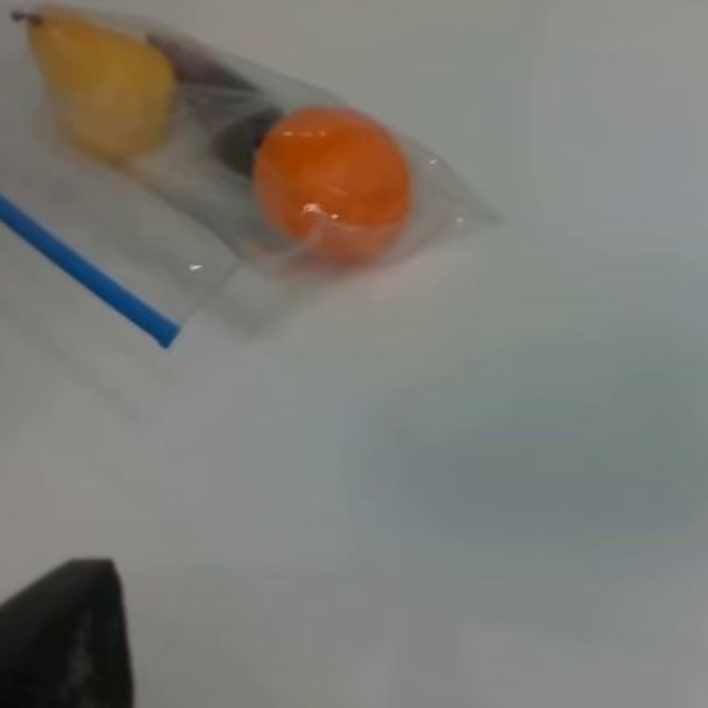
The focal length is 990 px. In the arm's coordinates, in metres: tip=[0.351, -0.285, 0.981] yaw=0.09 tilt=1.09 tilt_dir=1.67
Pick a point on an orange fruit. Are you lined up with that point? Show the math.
Orange fruit: at (332, 174)
Going straight down, the gripper lands: below the image
Gap right in the image ≈ -0.078 m
Gap up in the image ≈ 0.329 m
Image right, in the arm's axes = (cos(yaw), sin(yaw)) = (cos(0.09), sin(0.09)) = (0.996, 0.090)
Image up, in the arm's axes = (-sin(yaw), cos(yaw)) = (-0.090, 0.996)
Move = gap right × image right + gap up × image up = -0.078 × (0.996, 0.090) + 0.329 × (-0.090, 0.996) = (-0.107, 0.321) m
Goal = tip + move = (0.351, -0.285) + (-0.107, 0.321) = (0.244, 0.036) m
Distance to move = √((-0.107)² + 0.321²) = 0.338 m
Lined up (within 0.02 m)? 0.338 ≥ 0.02, so no
